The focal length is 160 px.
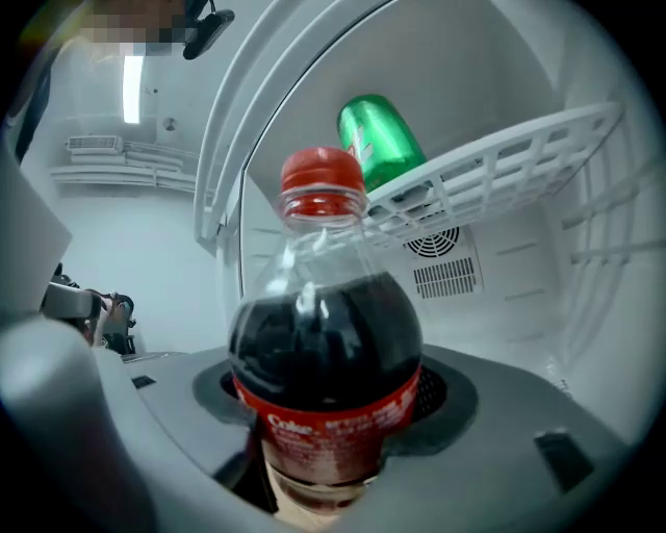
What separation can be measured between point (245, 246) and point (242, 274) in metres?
0.039

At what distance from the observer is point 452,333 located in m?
0.189

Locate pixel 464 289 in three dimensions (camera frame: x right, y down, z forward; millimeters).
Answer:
(181, 39, 181)

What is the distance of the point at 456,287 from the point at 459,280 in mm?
11

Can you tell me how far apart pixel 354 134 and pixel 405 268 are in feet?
0.667

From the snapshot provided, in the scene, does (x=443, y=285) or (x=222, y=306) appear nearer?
(x=443, y=285)

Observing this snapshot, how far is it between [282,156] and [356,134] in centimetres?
14.8

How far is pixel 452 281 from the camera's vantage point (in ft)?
0.635

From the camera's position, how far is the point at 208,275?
74.04 inches

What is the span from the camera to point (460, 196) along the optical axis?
0.327 ft

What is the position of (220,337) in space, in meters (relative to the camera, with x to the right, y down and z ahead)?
(-1.567, 1.039, 1.741)

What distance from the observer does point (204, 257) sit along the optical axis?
6.231 feet

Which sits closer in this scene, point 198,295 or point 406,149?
point 406,149

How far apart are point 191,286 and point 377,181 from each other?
8.300 feet

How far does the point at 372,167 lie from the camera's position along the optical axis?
9.9 cm

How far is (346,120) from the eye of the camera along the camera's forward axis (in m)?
0.114

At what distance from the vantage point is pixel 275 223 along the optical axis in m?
0.234

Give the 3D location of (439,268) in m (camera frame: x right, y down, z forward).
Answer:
(0.154, 0.009, 0.206)

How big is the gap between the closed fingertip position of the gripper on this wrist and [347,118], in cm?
18.3

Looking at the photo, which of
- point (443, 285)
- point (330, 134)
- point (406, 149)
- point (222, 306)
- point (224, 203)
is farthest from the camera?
point (222, 306)

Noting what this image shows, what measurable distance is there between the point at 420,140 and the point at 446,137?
0.044 meters

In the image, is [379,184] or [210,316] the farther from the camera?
[210,316]

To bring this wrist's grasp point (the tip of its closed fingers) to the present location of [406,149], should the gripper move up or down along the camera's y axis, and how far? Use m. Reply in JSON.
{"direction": "up", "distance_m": 0.131}

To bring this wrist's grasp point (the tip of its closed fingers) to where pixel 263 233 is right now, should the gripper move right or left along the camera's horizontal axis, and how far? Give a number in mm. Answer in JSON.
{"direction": "left", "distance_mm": 98}

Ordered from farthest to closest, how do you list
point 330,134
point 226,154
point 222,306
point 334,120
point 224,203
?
point 222,306
point 224,203
point 226,154
point 330,134
point 334,120

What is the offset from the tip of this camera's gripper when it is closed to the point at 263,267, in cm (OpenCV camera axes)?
(-9.2, -4.6, 10.1)

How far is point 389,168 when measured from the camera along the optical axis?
93 mm
